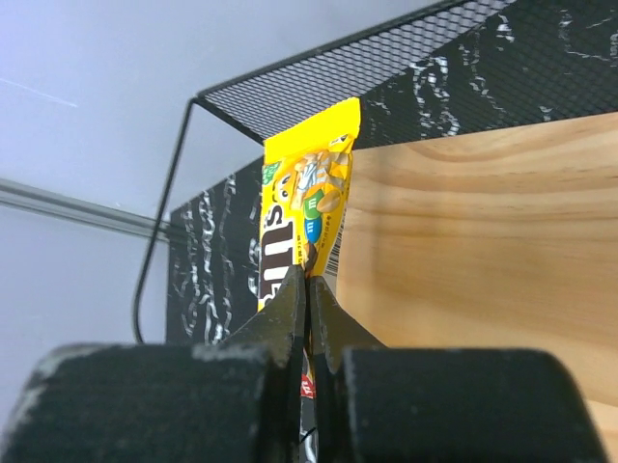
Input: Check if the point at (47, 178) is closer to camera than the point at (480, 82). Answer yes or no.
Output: No.
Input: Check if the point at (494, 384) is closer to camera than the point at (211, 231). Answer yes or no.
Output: Yes.
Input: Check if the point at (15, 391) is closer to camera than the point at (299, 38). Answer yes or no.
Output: Yes.
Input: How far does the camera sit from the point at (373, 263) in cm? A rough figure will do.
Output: 21 centimetres.
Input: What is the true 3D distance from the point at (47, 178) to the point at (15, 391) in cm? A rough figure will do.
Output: 65 centimetres.
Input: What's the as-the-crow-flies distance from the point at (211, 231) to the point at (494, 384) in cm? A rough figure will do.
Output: 60 centimetres.
